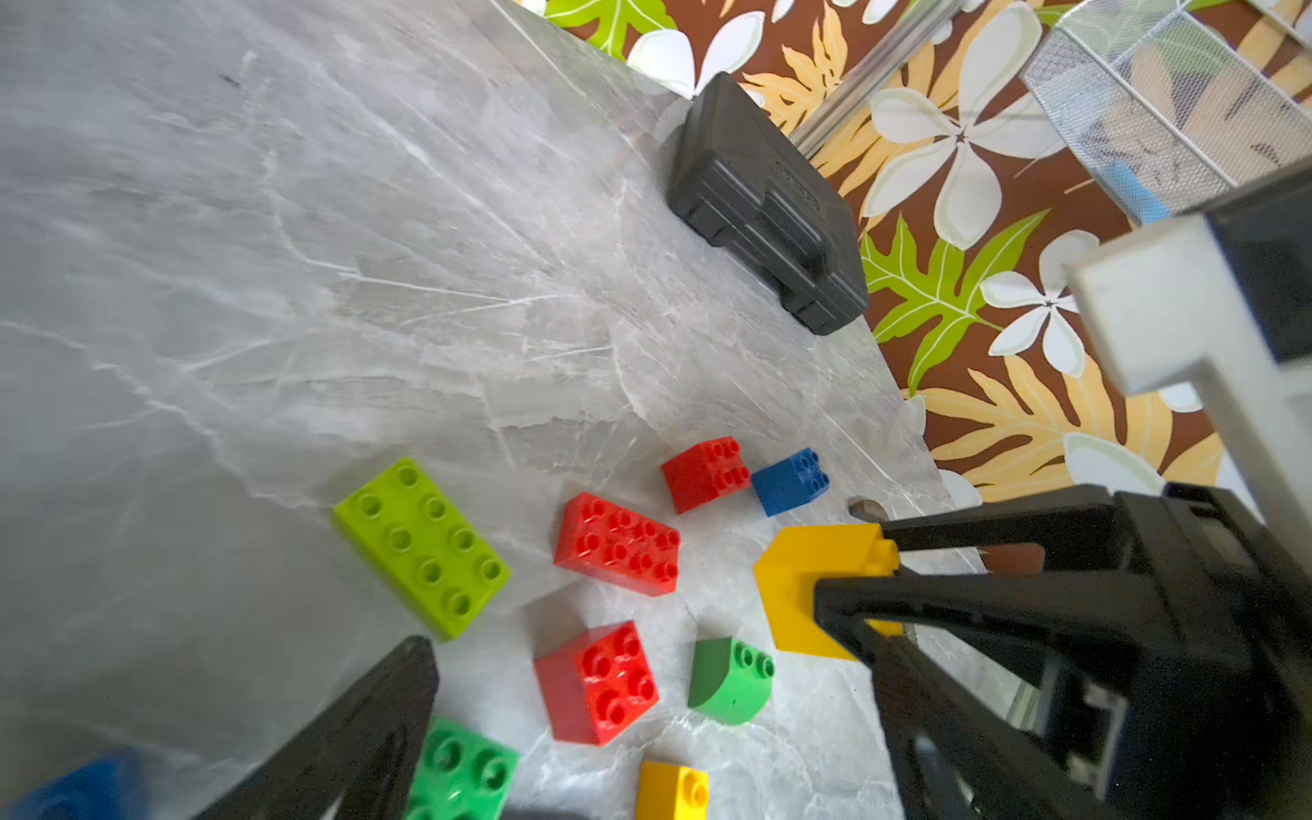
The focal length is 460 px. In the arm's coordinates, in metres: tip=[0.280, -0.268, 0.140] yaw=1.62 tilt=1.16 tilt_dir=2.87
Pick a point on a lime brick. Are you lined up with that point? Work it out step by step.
Lime brick: at (403, 522)
Where the gripper would land, going straight down: (458, 698)
Gap right in the image ≈ -0.039 m
Gap up in the image ≈ 0.053 m
Image right, in the arm's axes = (cos(yaw), sin(yaw)) = (cos(1.62), sin(1.62)) = (-0.049, 0.999)
Image up, in the arm's axes = (-sin(yaw), cos(yaw)) = (-0.999, -0.049)
Move = gap right · image right + gap up · image up = -0.039 · (-0.049, 0.999) + 0.053 · (-0.999, -0.049) = (-0.051, -0.042) m
Target = tip + move = (0.280, -0.268) + (-0.051, -0.042) = (0.229, -0.310) m
Distance to move = √((-0.051)² + (-0.042)²) = 0.066 m
Lined up (within 0.02 m)? 0.066 ≥ 0.02, so no
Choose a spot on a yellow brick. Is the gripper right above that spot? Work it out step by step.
Yellow brick: at (844, 551)
Where the gripper would land, going straight down: (458, 698)
Gap right in the image ≈ 0.084 m
Gap up in the image ≈ 0.039 m
Image right, in the arm's axes = (cos(yaw), sin(yaw)) = (cos(1.62), sin(1.62)) = (-0.049, 0.999)
Image up, in the arm's axes = (-sin(yaw), cos(yaw)) = (-0.999, -0.049)
Move = gap right · image right + gap up · image up = 0.084 · (-0.049, 0.999) + 0.039 · (-0.999, -0.049) = (-0.043, 0.082) m
Target = tip + move = (0.280, -0.268) + (-0.043, 0.082) = (0.237, -0.186) m
Distance to move = √((-0.043)² + 0.082²) = 0.093 m
Lined up (within 0.02 m)? 0.093 ≥ 0.02, so no
